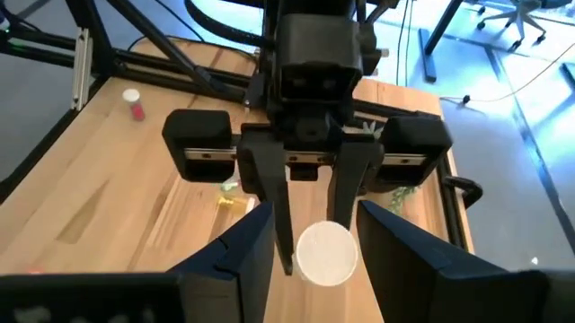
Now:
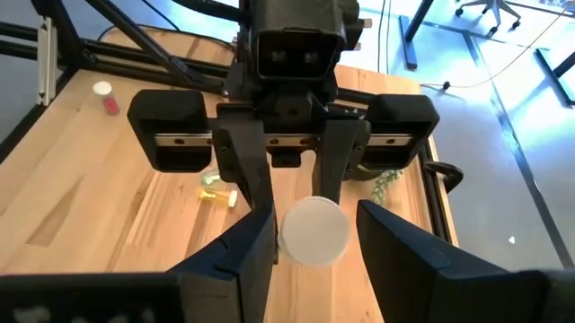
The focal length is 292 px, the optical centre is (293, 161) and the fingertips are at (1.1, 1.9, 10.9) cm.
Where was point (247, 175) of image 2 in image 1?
[267, 191]
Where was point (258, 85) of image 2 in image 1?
[279, 105]
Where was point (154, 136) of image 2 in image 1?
[185, 151]
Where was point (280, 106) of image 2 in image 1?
[300, 127]
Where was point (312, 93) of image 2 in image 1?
[330, 115]
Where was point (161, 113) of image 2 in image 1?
[192, 132]
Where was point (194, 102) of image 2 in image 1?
[221, 123]
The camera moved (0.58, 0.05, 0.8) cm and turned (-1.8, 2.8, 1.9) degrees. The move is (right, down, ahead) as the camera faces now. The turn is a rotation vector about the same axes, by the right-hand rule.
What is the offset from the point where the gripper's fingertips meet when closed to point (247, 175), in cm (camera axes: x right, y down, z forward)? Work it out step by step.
In image 1: (267, 191)
Lens distortion: small
Without the rotation = (267, 191) rotated by (1.8, -2.8, -1.9) degrees = (253, 183)
Disparity in y = 183 - 175 = 8 px, too small to triangulate
Depth ≈ 16.9 cm
Right of the camera = (x - centre x) * depth / focal length = (247 - 293) * 16.9 / 292 = -2.7 cm
Down from the camera = (y - centre y) * depth / focal length = (175 - 161) * 16.9 / 292 = 0.8 cm
Offset = (right, down, depth) - fingertips = (-2.7, 0.8, 16.9) - (1.1, 1.9, 10.9) = (-3.8, -1.1, 6.0) cm
If I closed now, would that point be between the fingertips? no
